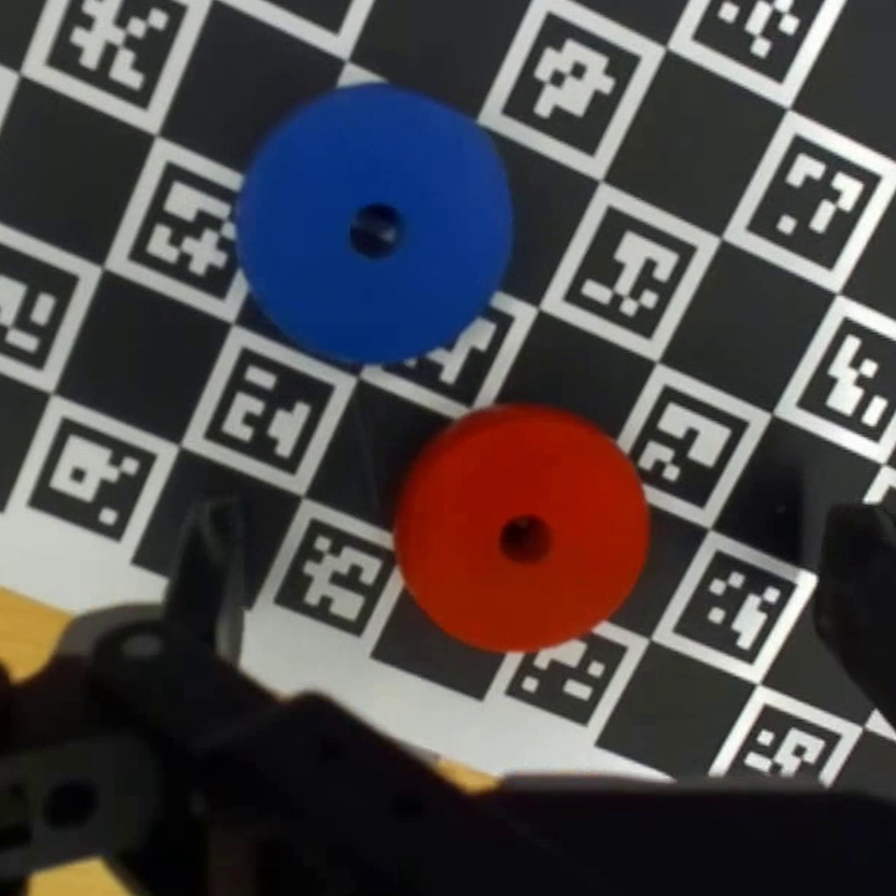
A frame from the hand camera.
**Question:** If the frame were rotated by two half-turns, where would the red disc @ (509, 487) sit relative to the blue disc @ (374, 171), left or right?
a: right
b: left
**Answer:** a

**Question:** To give the blue disc @ (374, 171) more sideways clearance from the red disc @ (509, 487), which way should the blue disc @ (374, 171) be slid in the image, left or right?
a: right
b: left
**Answer:** b

**Question:** Which side, left or right, should the arm veer to deliberately nudge the checkered board @ (16, 165)?
a: right
b: left
**Answer:** b

**Question:** If you rotated this photo by 180 degrees, would the blue disc @ (374, 171) be the higher of the two, compared with the red disc @ (509, 487)?
a: yes
b: no
**Answer:** b

